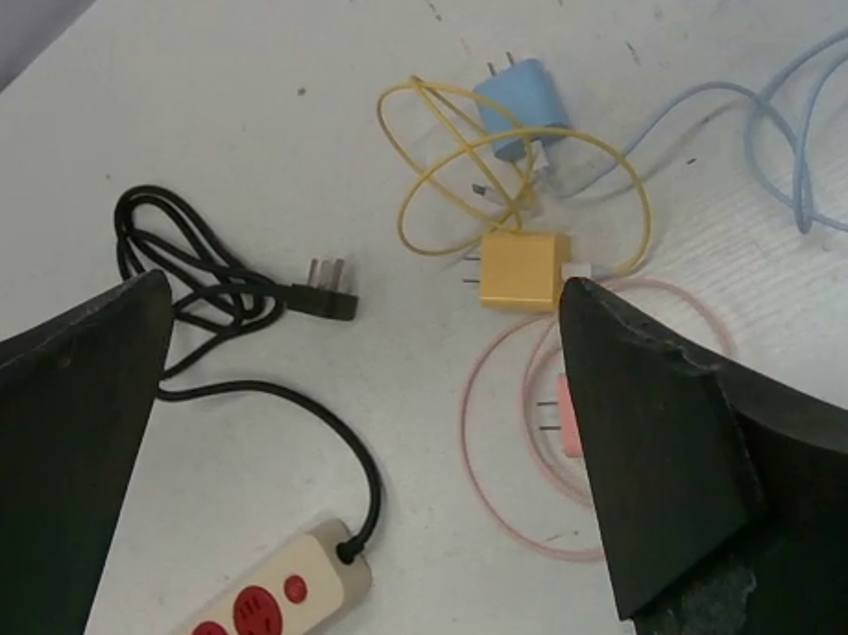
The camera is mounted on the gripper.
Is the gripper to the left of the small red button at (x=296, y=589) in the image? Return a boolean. false
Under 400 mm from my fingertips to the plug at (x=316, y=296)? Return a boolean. true
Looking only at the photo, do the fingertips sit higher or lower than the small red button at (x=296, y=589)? higher
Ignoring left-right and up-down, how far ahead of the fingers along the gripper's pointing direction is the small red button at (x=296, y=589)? ~13 mm
